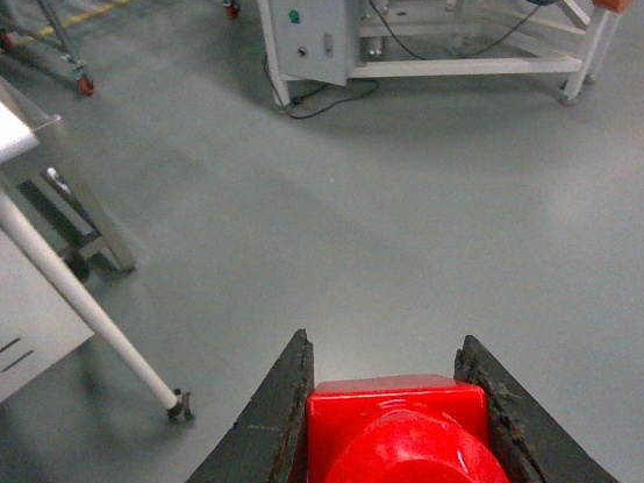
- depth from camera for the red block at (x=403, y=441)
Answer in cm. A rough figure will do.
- 7 cm
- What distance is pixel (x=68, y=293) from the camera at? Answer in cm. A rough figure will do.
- 76 cm
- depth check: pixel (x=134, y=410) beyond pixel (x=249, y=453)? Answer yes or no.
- Yes
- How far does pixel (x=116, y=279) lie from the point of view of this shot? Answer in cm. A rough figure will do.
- 138 cm
